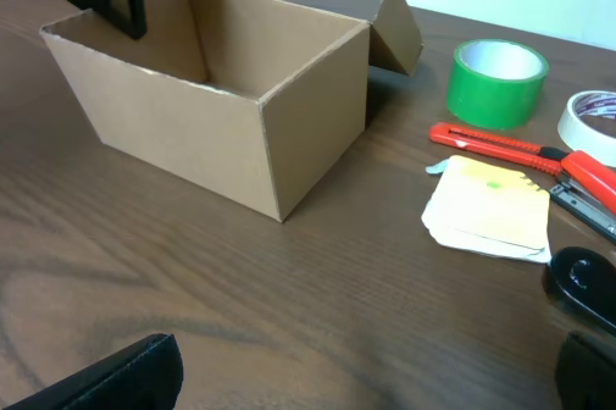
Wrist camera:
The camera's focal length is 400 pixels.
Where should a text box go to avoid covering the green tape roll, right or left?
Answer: Left
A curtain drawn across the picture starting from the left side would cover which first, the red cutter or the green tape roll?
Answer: The green tape roll
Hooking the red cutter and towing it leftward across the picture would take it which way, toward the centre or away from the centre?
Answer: Toward the centre
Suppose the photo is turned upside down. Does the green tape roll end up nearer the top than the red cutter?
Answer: No
